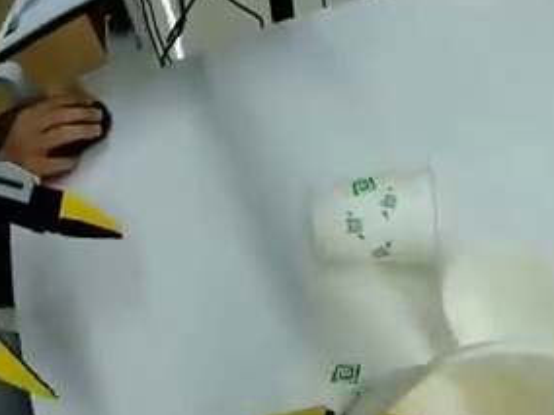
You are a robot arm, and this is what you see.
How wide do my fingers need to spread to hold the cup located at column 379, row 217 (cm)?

8.2 cm.

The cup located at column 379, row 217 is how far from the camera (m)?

0.265 m.

